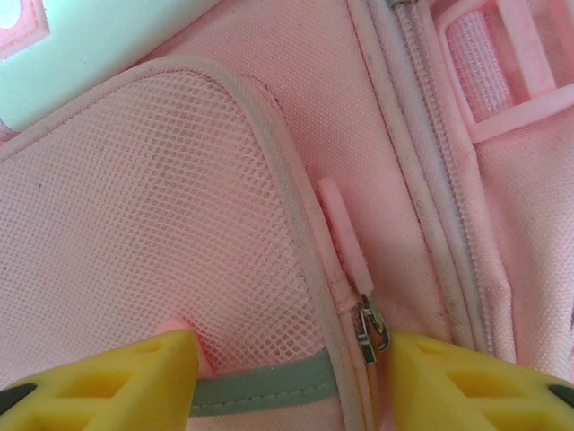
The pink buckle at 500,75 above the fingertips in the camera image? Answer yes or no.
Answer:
Yes.
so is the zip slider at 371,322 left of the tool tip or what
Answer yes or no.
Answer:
no
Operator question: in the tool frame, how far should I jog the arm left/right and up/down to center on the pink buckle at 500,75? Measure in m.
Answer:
Right: 0.048 metres / up: 0.066 metres.
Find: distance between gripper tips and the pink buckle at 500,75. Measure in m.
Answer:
0.083 metres.
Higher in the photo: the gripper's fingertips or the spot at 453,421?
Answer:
The gripper's fingertips.
